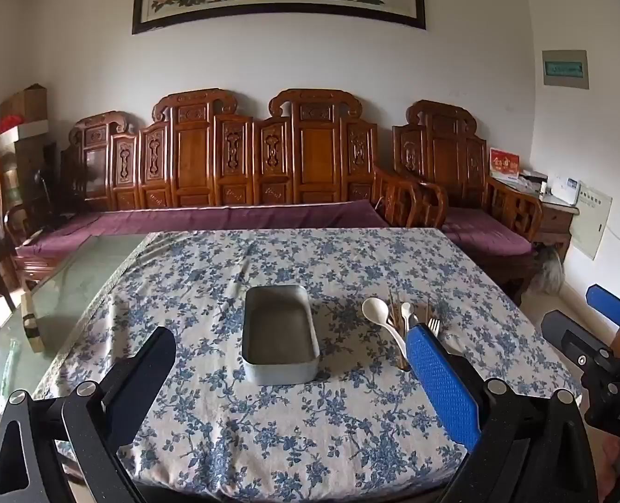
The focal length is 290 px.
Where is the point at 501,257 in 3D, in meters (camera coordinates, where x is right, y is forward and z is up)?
(0.907, 1.125, -0.030)

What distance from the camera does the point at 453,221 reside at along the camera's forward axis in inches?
52.27

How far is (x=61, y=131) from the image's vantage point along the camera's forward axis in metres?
1.29

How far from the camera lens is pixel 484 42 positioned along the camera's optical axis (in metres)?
1.28

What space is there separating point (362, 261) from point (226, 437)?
0.57 meters

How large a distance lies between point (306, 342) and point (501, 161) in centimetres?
186.7

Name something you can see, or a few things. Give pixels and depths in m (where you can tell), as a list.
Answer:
- white spoon (381,319): 0.565 m
- metal fork (434,326)
- small brush (31,321)
- bare glass tabletop (59,298)
- blue-flowered tablecloth (291,432): 0.342 m
- empty grey rectangular tin (281,334): 0.525 m

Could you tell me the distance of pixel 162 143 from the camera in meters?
1.41

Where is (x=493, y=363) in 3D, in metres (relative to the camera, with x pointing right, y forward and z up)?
(0.360, 0.440, -0.216)

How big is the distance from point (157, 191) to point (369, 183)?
1.23m

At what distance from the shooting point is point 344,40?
1300mm

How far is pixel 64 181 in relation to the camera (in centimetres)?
136.1

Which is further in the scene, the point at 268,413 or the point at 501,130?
the point at 501,130

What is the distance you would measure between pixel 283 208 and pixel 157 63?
3.907 feet

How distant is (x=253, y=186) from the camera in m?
1.52

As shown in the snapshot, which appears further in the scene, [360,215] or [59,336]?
[360,215]

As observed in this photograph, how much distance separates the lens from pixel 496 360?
44.6 centimetres

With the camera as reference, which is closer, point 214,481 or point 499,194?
point 214,481
